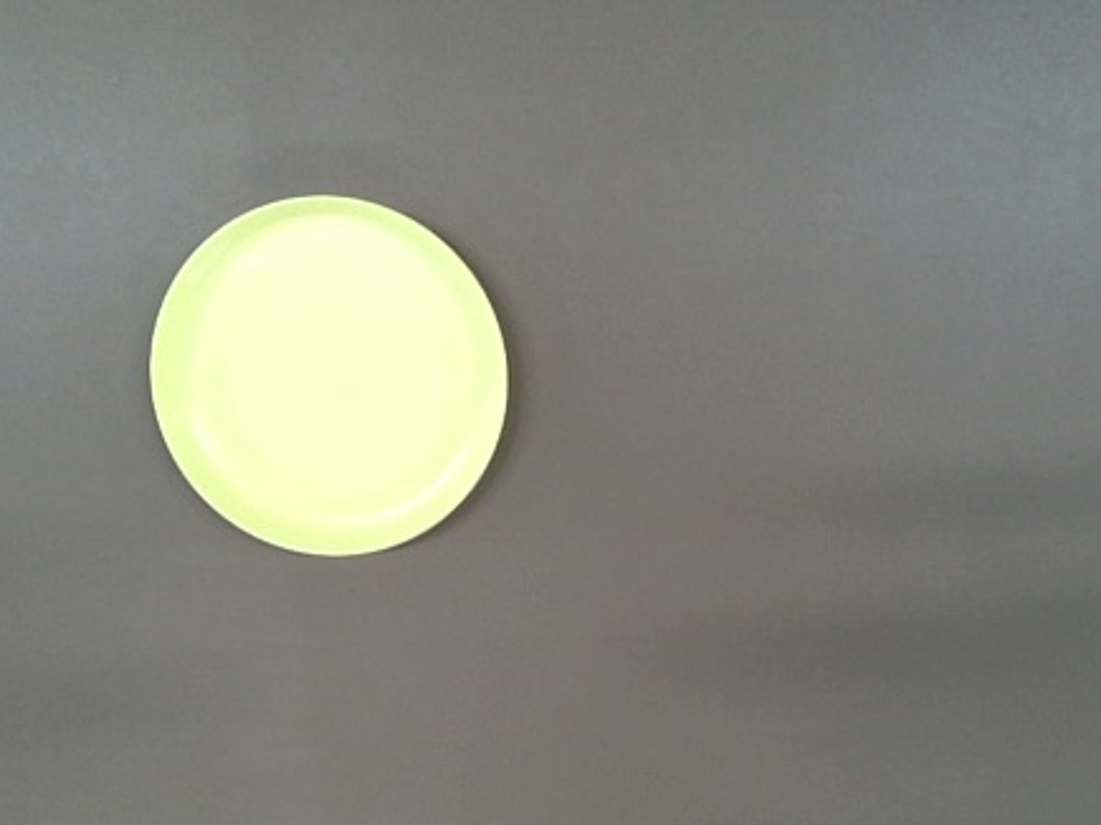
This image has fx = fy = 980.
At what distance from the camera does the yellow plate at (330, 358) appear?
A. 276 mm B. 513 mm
B
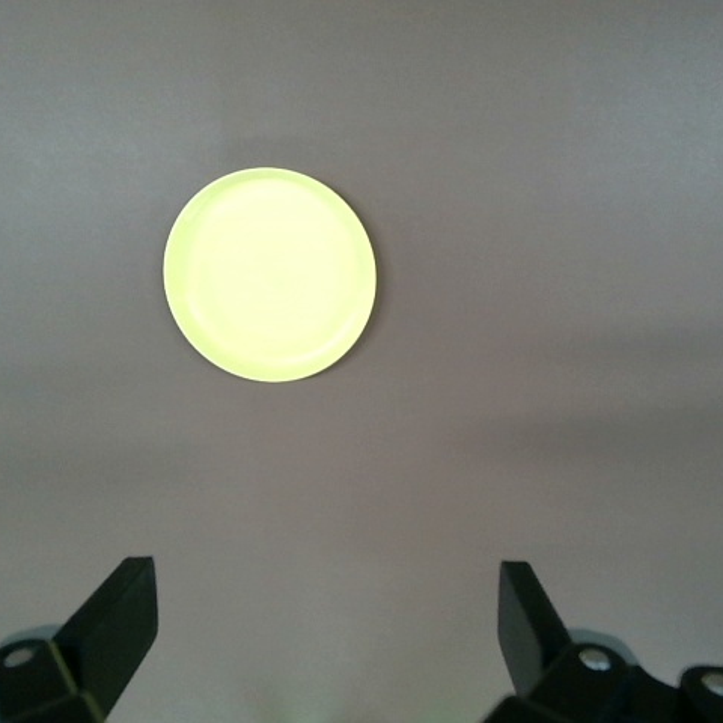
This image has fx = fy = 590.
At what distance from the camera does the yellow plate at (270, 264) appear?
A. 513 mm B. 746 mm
A
